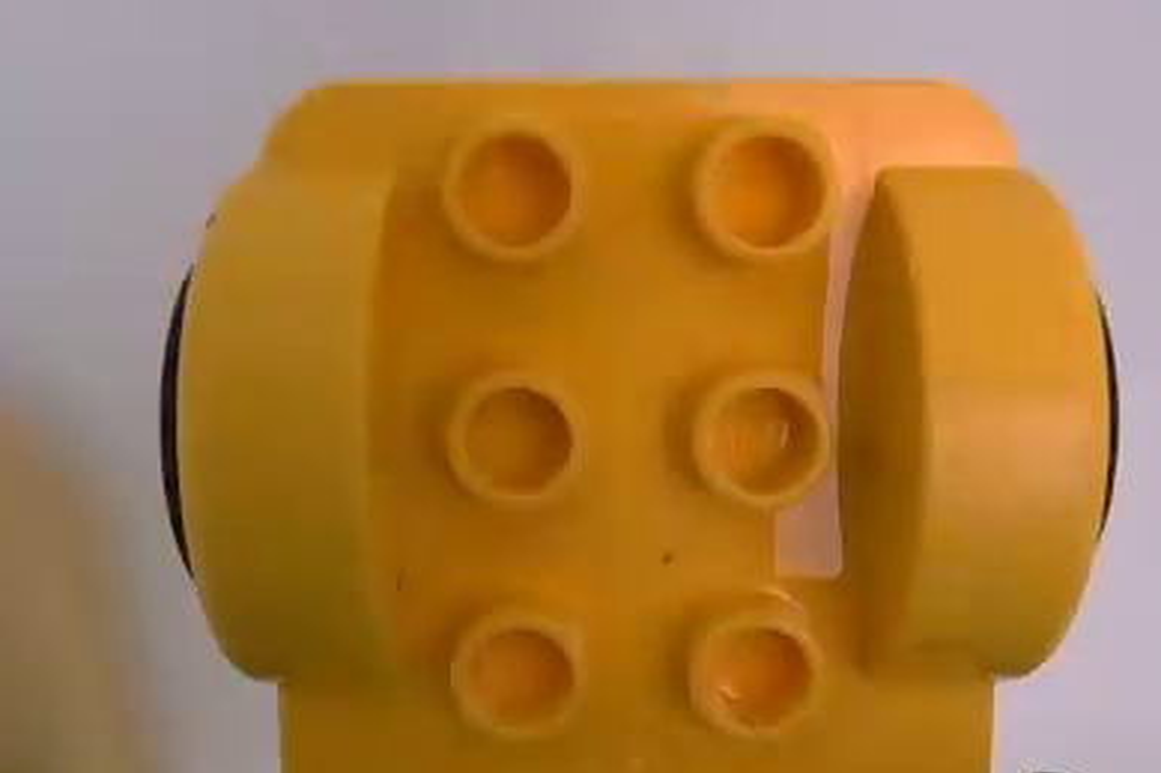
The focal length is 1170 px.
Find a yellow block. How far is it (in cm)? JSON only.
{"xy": [640, 514], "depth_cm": 7.5}
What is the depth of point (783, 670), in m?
0.076
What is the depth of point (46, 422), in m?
0.256
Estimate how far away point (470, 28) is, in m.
0.267
